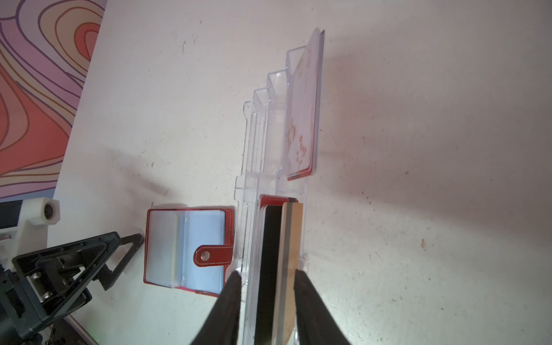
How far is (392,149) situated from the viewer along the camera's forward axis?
0.194 metres

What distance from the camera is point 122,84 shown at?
0.398 meters

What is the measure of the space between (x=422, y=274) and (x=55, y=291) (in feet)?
1.154

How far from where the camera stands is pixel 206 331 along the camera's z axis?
6.0cm

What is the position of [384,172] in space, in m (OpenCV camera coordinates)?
(0.121, 0.000, 0.194)

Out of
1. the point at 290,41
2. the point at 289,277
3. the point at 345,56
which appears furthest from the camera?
the point at 290,41

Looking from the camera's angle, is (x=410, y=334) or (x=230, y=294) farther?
(x=410, y=334)

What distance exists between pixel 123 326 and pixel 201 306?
0.526 feet

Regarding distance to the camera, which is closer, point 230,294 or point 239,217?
point 230,294

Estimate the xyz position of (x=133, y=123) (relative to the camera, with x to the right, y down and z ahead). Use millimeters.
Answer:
(-248, -85, 364)

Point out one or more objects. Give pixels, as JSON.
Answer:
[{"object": "gold card", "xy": [294, 239]}, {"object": "white VIP card", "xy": [304, 113]}]

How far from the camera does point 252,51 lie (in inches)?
11.00

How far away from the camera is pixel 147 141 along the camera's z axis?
34.1 cm

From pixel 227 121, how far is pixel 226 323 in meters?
0.248

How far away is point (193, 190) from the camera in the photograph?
28.6 centimetres

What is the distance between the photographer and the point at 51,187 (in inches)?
18.33

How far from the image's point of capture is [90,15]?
48.7cm

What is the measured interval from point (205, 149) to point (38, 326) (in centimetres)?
23.7
